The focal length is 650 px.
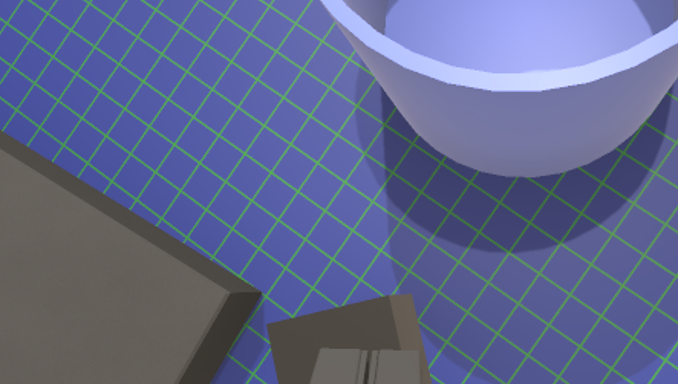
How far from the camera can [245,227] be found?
8.26 inches

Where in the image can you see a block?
[343, 331]

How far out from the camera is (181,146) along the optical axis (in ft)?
0.72

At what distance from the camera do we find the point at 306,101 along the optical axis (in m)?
0.21

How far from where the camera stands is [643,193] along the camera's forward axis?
6.95 inches
